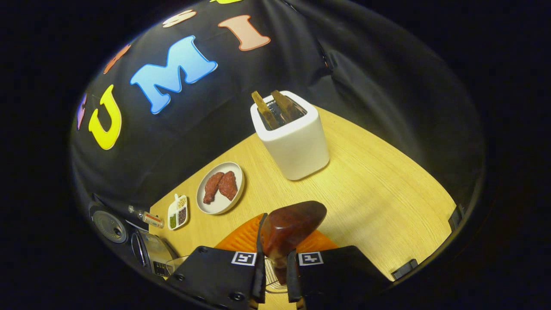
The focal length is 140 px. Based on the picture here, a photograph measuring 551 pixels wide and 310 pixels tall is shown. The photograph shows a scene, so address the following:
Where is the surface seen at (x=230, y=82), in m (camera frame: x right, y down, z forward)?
(-0.196, -0.367, 0.489)

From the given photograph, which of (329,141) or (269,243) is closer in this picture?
(269,243)

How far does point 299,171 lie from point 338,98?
0.615m

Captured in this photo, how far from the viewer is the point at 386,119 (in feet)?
1.626

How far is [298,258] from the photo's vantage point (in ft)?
0.207

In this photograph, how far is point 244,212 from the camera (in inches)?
12.94

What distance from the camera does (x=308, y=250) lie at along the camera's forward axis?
0.246 feet

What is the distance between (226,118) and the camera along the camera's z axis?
56.3 centimetres

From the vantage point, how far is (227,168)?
0.456 metres

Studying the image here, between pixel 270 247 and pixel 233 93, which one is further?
pixel 233 93

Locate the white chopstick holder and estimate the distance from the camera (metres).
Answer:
(292, 137), 0.226 metres

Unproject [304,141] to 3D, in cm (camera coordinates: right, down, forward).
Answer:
(5.0, -3.3, 23.6)

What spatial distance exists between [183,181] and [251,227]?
63.5 centimetres

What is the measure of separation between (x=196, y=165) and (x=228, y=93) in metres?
0.409

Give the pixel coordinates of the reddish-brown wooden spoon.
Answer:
(290, 228)

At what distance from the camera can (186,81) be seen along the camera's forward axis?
1.284 feet

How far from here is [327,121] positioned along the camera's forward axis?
430 mm

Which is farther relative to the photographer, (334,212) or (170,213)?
(170,213)

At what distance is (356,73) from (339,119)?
392mm
